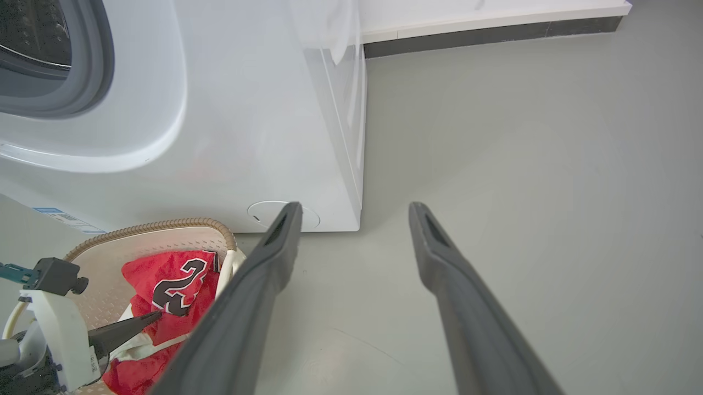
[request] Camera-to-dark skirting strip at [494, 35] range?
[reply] about 73.0 cm
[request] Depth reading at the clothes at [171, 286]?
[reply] about 38.9 cm
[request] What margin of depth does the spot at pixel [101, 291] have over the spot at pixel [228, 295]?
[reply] about 35.7 cm
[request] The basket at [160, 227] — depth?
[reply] about 39.0 cm
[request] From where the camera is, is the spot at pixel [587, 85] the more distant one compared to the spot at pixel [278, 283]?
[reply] yes
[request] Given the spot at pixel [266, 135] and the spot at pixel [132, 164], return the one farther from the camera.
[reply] the spot at pixel [132, 164]
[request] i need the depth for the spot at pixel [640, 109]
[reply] about 53.9 cm
